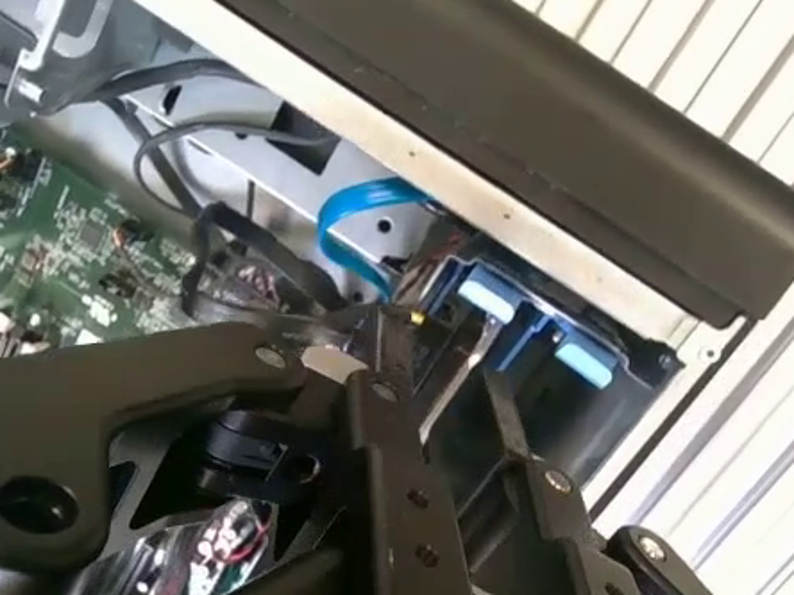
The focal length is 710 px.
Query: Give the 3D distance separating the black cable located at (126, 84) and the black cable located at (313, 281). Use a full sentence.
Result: The 3D distance between the black cable located at (126, 84) and the black cable located at (313, 281) comes to 12.4 centimetres.
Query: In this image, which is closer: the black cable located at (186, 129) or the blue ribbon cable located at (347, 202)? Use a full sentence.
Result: In the depth comparison of the black cable located at (186, 129) and the blue ribbon cable located at (347, 202), the closer one is the blue ribbon cable.
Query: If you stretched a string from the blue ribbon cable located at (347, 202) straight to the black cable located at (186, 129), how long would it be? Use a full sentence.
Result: The distance of the blue ribbon cable located at (347, 202) from the black cable located at (186, 129) is about 9.7 centimetres.
